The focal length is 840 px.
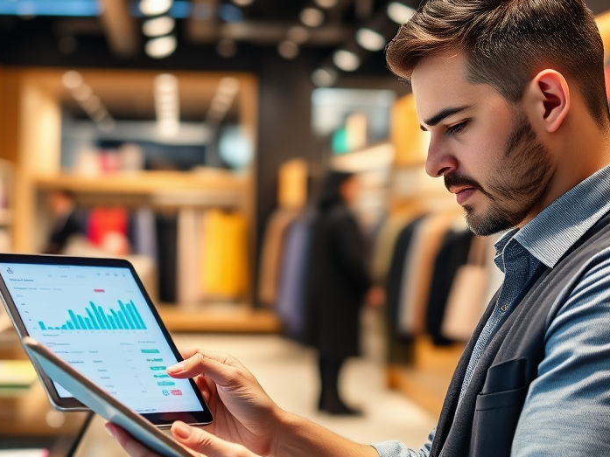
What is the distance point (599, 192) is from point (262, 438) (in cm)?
58

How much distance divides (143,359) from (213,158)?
14548mm

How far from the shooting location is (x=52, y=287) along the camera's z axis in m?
1.23

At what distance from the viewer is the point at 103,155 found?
11368mm

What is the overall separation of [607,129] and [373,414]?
16.7ft

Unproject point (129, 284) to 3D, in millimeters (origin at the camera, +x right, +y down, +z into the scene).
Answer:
(-281, 89, 1334)

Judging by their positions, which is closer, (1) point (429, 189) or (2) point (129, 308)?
(2) point (129, 308)

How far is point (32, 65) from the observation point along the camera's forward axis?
9881 mm

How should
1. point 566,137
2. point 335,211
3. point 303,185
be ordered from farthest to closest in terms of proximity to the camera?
1. point 303,185
2. point 335,211
3. point 566,137

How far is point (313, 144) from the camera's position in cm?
1060

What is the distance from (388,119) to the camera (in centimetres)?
890

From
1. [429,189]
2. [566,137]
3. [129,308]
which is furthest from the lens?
[429,189]

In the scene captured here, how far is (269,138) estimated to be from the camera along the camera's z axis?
10.5 metres

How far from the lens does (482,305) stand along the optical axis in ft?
16.6

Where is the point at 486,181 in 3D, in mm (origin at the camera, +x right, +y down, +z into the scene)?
(229, -60, 1087)

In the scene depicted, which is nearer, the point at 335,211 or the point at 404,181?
the point at 335,211

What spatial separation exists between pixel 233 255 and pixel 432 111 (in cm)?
911

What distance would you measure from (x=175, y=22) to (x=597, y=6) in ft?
21.0

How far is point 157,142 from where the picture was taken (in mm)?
15811

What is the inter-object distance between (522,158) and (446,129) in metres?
0.11

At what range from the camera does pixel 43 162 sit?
10710mm

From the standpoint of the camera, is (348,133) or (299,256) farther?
(348,133)

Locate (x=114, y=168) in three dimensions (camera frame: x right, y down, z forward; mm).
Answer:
(-2530, -802, 11121)
